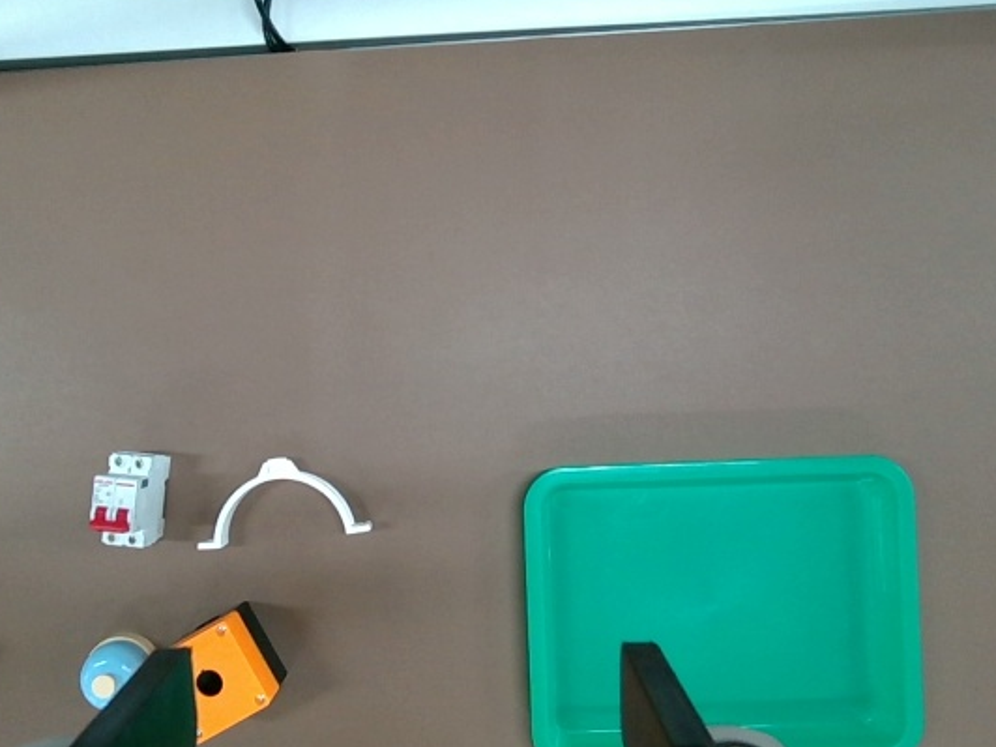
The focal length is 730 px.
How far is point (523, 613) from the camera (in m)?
0.645
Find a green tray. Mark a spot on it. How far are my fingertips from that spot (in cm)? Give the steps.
Where the fingertips would meet: pixel (407, 658), depth ≈ 16.4 cm
Green tray: pixel (770, 570), depth ≈ 64.0 cm
Forward = object depth − fingertip depth = 64.0 − 16.4 = 47.6 cm
Right of the fingertips ≈ 29.0 cm
Down from the fingertips ≈ 9.6 cm
Distance = √(forward² + right² + down²) = √(47.6² + 29.0² + 9.6²) = 56.6 cm
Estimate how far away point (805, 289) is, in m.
0.643
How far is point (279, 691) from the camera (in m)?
0.649
